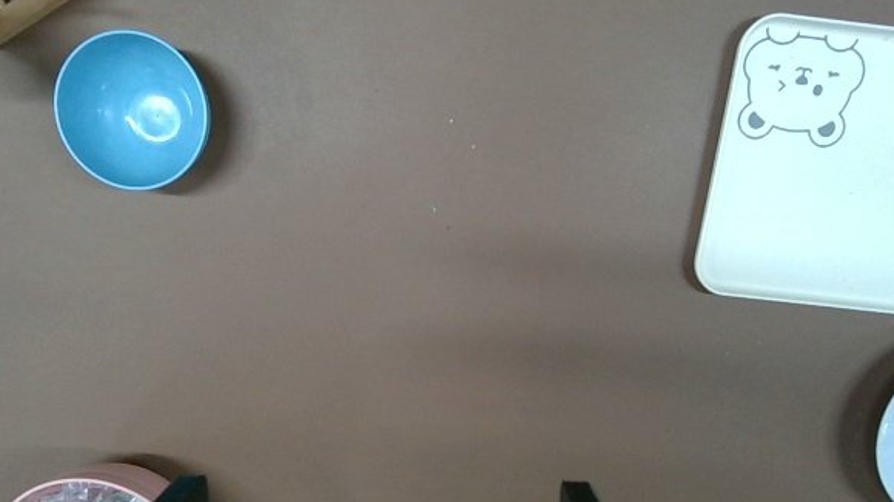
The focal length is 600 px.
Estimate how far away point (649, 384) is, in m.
0.625
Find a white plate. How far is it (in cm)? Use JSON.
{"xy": [806, 224], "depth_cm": 59.0}
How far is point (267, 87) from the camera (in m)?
0.565
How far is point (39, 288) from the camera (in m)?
0.602
